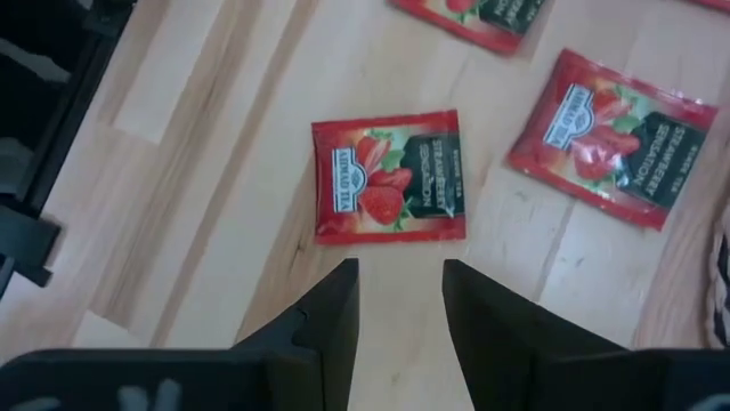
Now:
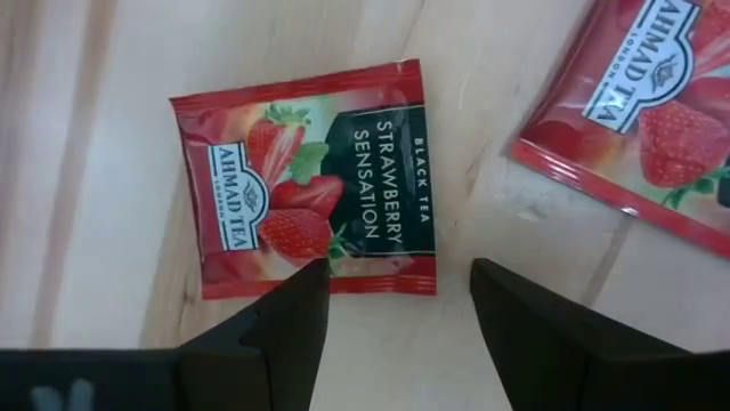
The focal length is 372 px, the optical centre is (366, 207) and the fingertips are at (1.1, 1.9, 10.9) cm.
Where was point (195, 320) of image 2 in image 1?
[303, 263]
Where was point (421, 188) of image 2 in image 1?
[457, 178]
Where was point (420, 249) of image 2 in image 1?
[455, 212]
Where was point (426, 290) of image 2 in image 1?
[459, 237]
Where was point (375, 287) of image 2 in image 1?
[428, 237]
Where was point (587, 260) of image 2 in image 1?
[552, 223]
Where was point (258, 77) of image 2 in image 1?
[365, 113]
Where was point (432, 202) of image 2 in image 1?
[463, 186]
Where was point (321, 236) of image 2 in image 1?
[396, 204]
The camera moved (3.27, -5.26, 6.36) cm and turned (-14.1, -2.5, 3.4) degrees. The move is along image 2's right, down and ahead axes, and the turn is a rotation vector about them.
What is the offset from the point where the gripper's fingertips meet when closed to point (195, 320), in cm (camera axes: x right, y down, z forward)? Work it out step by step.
Match in image 1: (303, 263)
Lens distortion: small
With the camera's turn undone = (303, 263) rotated by (14.1, 2.5, -3.4) degrees = (321, 174)
Shift in y = 174 - 320 = -146 px
Pixels from centre = 174 - 207 = -33 px
Depth = (focal length * move down - pixels from centre * move ahead) / shift = (372 * (-5.26) - (-33) * 6.36) / (-146) = (-1956.72 - (-209.88)) / (-146) = -1746.84 / (-146) = 12.0 cm
Right of the camera = (x - centre x) * depth / focal length = (195 - 366) * 12.0 / 372 = -5.5 cm
Down from the camera = (y - centre y) * depth / focal length = (320 - 207) * 12.0 / 372 = 3.6 cm
From the fingertips = (right, down, depth) - fingertips = (-5.5, 3.6, 12.0) - (1.1, 1.9, 10.9) = (-6.6, 1.7, 1.1) cm
Between the fingers? no
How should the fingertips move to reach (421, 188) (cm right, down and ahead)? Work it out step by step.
Match in image 1: (457, 178)
Lens distortion: small
With the camera's turn undone = (457, 178) rotated by (14.1, 2.5, -3.4) degrees = (475, 75)
Shift in y = 75 - 188 = -113 px
Pixels from centre = 75 - 207 = -132 px
Depth = (focal length * move down - pixels from centre * move ahead) / shift = (372 * (-5.26) - (-132) * 6.36) / (-113) = (-1956.72 - (-839.52)) / (-113) = -1117.2 / (-113) = 9.9 cm
Right of the camera = (x - centre x) * depth / focal length = (421 - 366) * 9.9 / 372 = 1.5 cm
Down from the camera = (y - centre y) * depth / focal length = (188 - 207) * 9.9 / 372 = -0.5 cm
From the fingertips = (right, down, depth) - fingertips = (1.5, -0.5, 9.9) - (1.1, 1.9, 10.9) = (0.4, -2.4, -1.0) cm
Between the fingers? no
